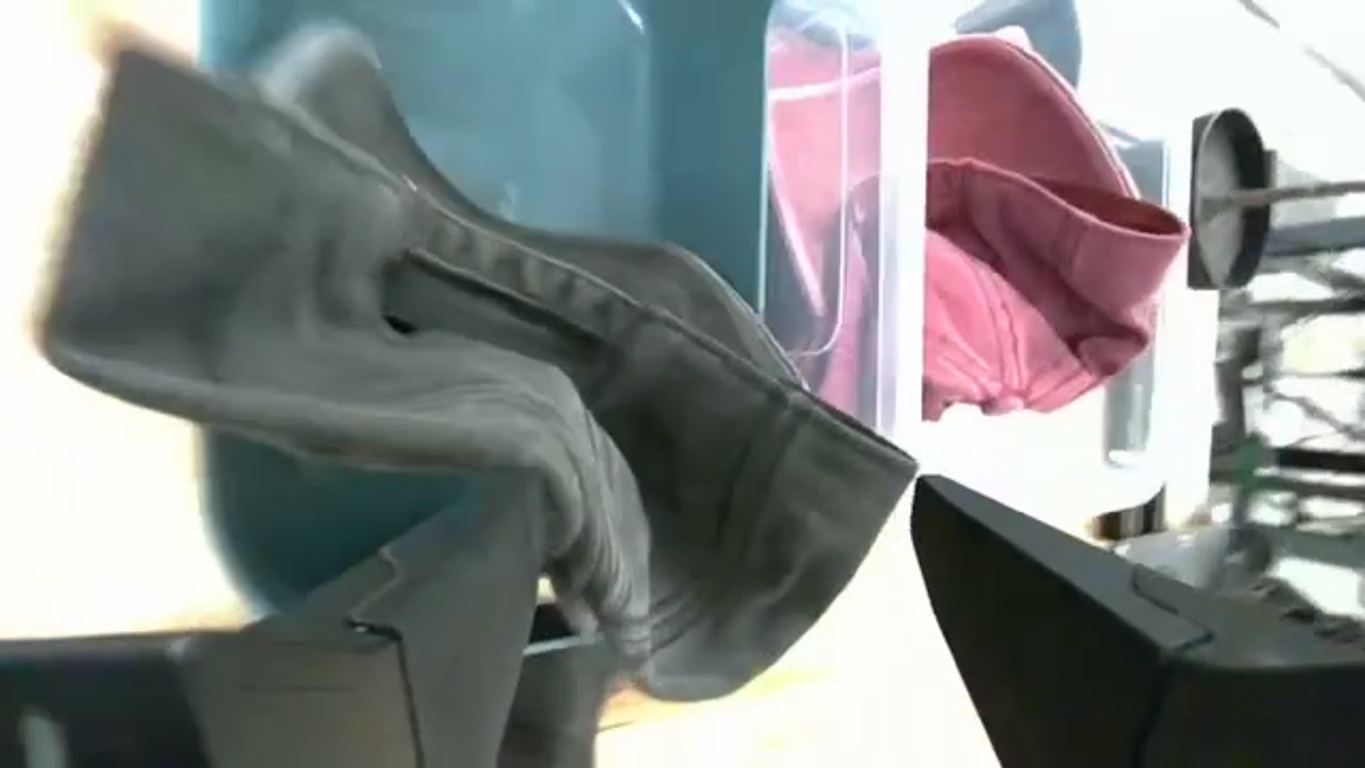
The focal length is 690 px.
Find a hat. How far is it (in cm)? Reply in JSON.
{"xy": [1050, 248], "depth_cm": 30.6}
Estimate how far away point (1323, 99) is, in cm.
260.3
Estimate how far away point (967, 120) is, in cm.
34.7
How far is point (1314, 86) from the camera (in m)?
2.571
